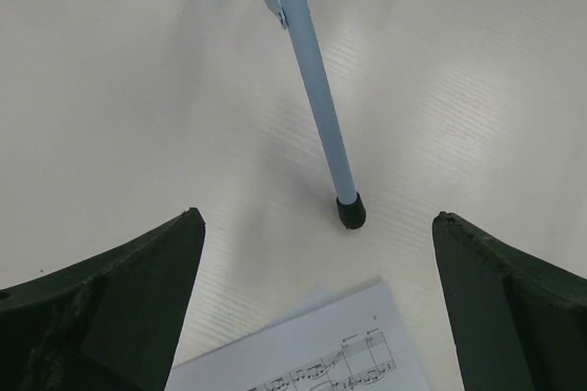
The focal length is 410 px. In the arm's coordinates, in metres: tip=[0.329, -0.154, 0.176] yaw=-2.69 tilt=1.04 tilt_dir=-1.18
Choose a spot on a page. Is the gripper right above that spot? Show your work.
Page: pixel (340, 362)
Spot straight below the gripper: (308, 231)
Error right in the picture ≈ 0.023 m
Error up in the picture ≈ -0.094 m
Picture right, in the arm's axes = (cos(yaw), sin(yaw)) = (cos(-2.69), sin(-2.69)) = (-0.900, -0.436)
Picture up, in the arm's axes = (-sin(yaw), cos(yaw)) = (0.436, -0.900)
Move = error right × picture right + error up × picture up = 0.023 × (-0.900, -0.436) + (-0.094) × (0.436, -0.900) = (-0.062, 0.075) m
Goal = tip + move = (0.329, -0.154) + (-0.062, 0.075) = (0.267, -0.079) m
Distance to move = √((-0.062)² + 0.075²) = 0.097 m
Lined up (within 0.02 m)? 0.097 ≥ 0.02, so no
